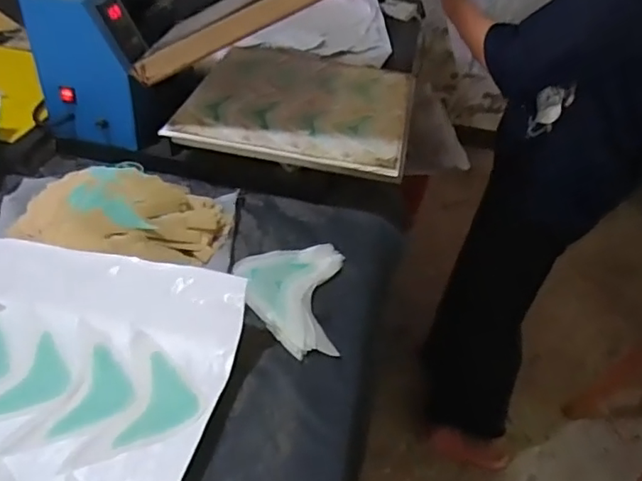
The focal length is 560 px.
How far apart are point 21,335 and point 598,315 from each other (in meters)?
1.72

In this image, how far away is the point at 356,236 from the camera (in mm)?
903

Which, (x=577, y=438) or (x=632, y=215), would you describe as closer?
(x=577, y=438)

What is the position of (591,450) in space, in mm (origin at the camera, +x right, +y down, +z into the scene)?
(717, 557, 1498)

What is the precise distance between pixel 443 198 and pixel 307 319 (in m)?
1.31

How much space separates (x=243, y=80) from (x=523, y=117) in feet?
1.72

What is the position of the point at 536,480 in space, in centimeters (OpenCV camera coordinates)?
(56.7, 63.3, 148.5)

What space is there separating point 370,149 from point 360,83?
9.57 inches

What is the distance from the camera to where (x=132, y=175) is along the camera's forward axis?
83.3 centimetres

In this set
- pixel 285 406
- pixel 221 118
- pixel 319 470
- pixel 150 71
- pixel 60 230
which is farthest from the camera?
pixel 221 118

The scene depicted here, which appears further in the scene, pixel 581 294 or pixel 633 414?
pixel 581 294

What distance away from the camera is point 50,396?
646 mm

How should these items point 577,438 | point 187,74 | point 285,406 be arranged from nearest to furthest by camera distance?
point 285,406 → point 187,74 → point 577,438

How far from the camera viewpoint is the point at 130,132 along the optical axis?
967mm

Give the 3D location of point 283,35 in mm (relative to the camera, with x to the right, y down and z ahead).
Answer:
(-99, -540, 1476)

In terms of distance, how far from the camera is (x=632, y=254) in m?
2.27

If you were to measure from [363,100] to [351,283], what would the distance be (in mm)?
383

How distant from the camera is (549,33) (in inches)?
36.25

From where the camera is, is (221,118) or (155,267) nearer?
(155,267)

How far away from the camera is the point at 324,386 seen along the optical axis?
69.9 cm

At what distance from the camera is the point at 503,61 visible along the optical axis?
3.195 ft

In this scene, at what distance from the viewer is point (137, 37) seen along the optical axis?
929 mm

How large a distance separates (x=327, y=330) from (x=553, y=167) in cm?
58.9
